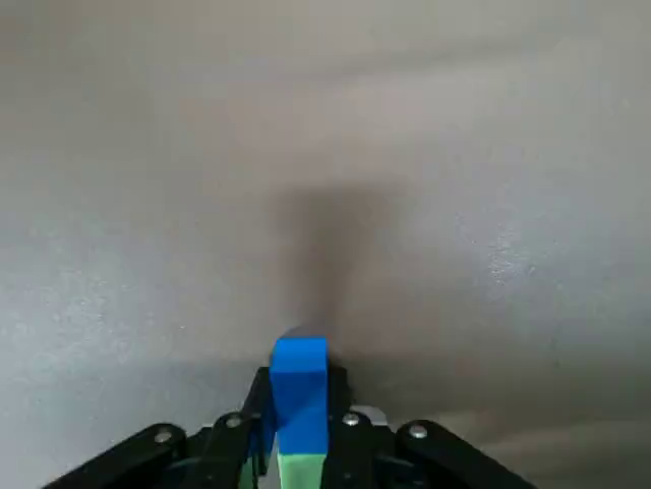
Given a maximum fingertip travel of 6.3 cm, is the green cube near (298, 473) within reach of the gripper? Answer in JSON.
=> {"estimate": true}
From what you can see on screen, is the green cube near (298, 473) up or down from the blue cube near (300, 369)? Answer in JSON.
=> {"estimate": "down"}
